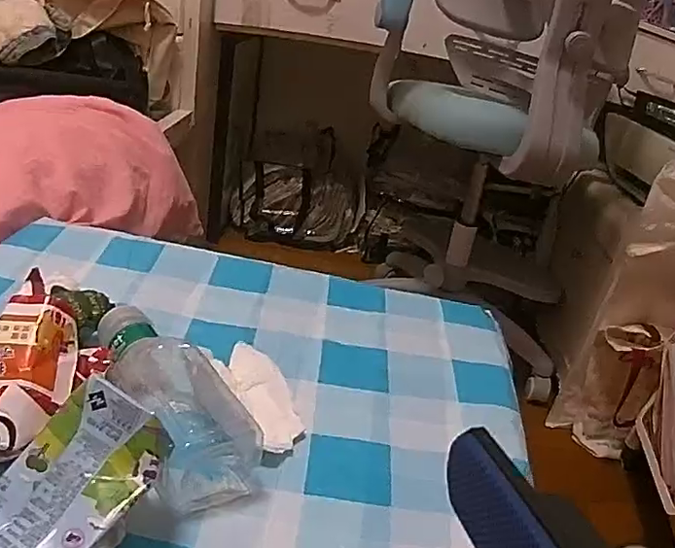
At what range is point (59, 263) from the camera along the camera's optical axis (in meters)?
0.512

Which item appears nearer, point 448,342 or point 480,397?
point 480,397

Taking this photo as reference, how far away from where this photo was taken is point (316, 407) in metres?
0.414

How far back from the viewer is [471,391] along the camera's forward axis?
461 mm

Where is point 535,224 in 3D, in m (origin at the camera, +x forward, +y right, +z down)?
(1.521, 0.528, -0.126)

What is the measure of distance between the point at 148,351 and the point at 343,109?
1536 mm

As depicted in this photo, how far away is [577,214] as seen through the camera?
1246mm

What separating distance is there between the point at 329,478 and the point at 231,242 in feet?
4.089

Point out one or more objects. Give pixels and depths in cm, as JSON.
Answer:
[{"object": "white tissue", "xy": [270, 390], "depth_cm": 41.8}, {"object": "table", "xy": [397, 535], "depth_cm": 32.2}, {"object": "bottle", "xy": [193, 399], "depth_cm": 32.3}, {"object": "carton", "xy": [56, 496], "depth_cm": 23.2}, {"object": "wrapper", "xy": [8, 370], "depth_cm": 31.7}]

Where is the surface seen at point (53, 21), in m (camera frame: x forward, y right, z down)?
(0.969, -0.516, -0.487)

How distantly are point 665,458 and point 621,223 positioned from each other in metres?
0.422

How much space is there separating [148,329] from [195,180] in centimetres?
99.1

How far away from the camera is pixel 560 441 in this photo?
1098mm

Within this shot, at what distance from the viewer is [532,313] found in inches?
52.77

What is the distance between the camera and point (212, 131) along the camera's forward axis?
1357 mm

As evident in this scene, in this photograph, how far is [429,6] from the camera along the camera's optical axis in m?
1.137

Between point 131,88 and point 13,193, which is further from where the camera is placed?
point 131,88
